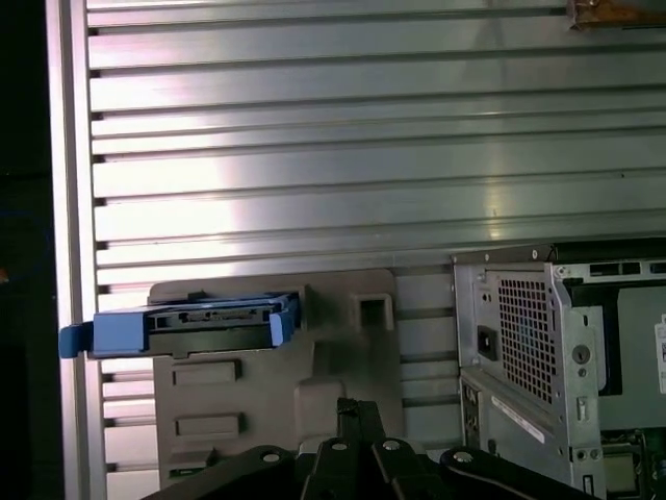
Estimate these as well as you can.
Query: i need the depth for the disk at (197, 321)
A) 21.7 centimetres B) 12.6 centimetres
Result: A) 21.7 centimetres
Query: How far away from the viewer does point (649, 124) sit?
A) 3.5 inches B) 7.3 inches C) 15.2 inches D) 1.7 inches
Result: C) 15.2 inches
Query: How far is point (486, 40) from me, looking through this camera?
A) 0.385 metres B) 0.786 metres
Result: A) 0.385 metres
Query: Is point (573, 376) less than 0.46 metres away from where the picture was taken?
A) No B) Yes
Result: B) Yes
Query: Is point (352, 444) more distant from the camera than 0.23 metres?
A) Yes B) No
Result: B) No
